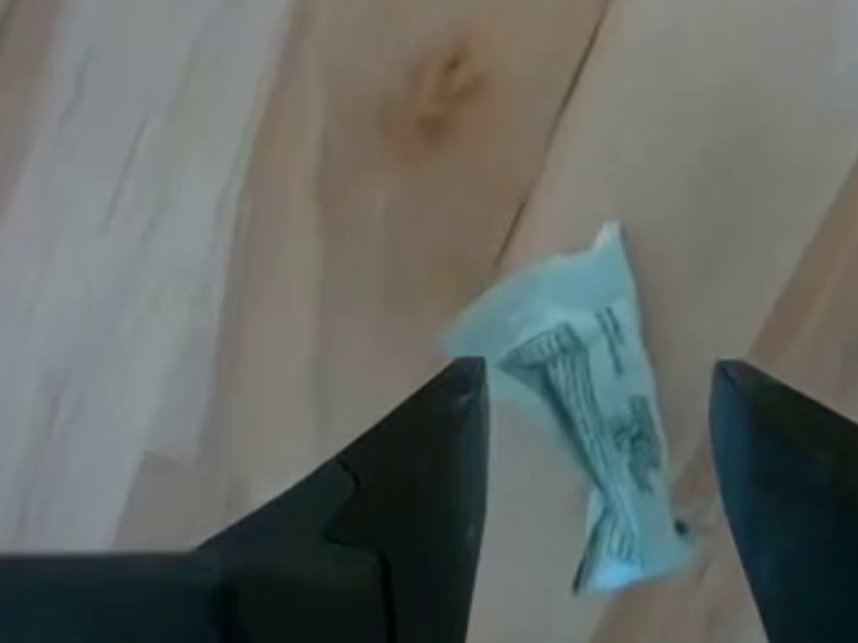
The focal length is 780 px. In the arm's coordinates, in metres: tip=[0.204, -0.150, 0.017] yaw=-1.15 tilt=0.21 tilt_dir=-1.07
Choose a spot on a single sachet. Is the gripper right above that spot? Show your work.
Single sachet: at (589, 439)
Going straight down, the gripper lands at: (577, 349)
Offset right in the image ≈ 0.002 m
Offset up in the image ≈ -0.017 m
Image right, in the arm's axes = (cos(yaw), sin(yaw)) = (cos(-1.15), sin(-1.15)) = (0.408, -0.913)
Image up, in the arm's axes = (-sin(yaw), cos(yaw)) = (0.913, 0.408)
Move = offset right * image right + offset up * image up = 0.002 * (0.408, -0.913) + (-0.017) * (0.913, 0.408) = (-0.015, -0.009) m
Target = tip + move = (0.204, -0.150) + (-0.015, -0.009) = (0.189, -0.159) m
Distance to move = sqrt((-0.015)^2 + (-0.009)^2) = 0.017 m
Lined up (within 0.02 m)? 0.017 < 0.02, so yes
